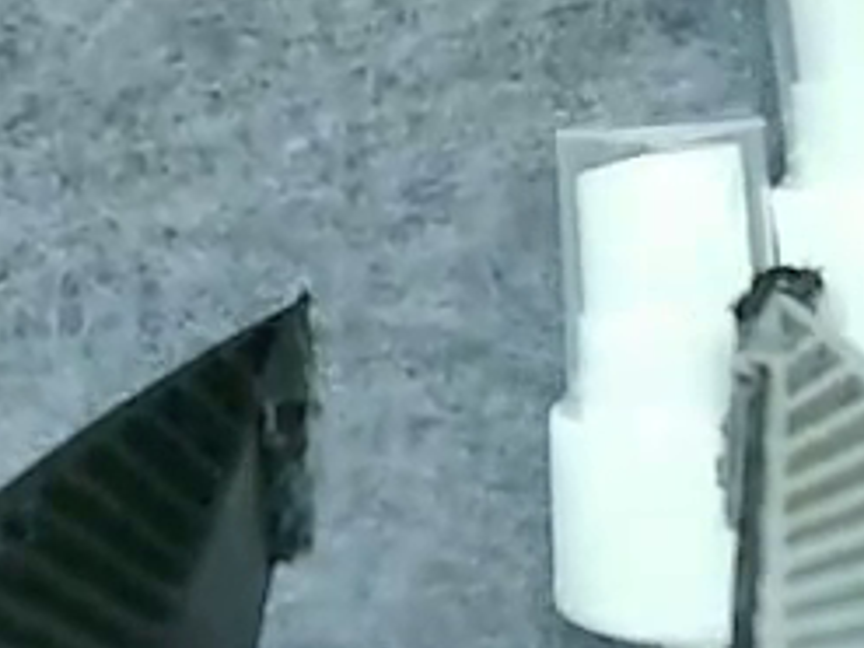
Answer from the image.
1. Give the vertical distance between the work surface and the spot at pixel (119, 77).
approx. 0.0 cm
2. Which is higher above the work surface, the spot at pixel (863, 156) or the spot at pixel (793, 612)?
the spot at pixel (793, 612)
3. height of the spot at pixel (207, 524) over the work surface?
approx. 3.9 cm
